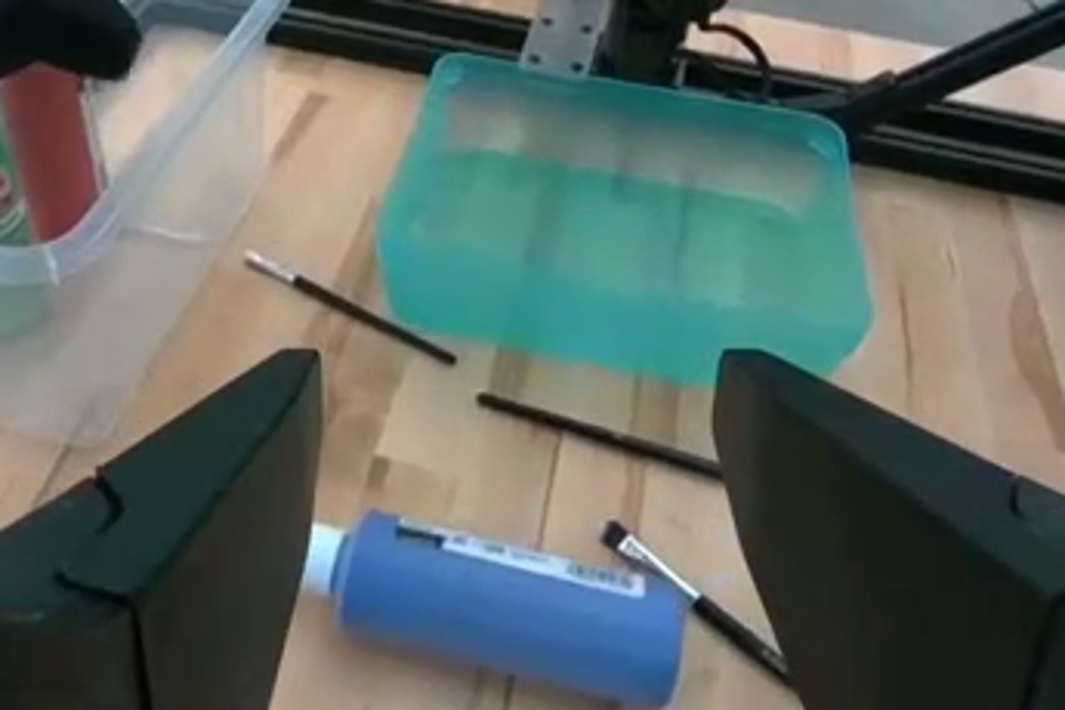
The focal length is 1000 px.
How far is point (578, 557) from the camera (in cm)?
45.7
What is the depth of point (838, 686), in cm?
8.2
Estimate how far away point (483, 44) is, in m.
0.77
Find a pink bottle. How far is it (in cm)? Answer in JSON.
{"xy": [66, 155], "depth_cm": 49.5}
